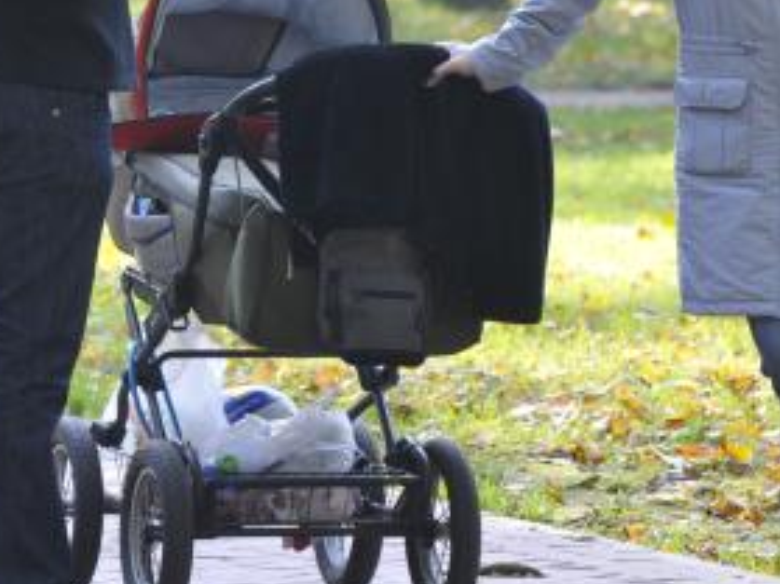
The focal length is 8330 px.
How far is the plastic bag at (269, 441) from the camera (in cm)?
1781.2
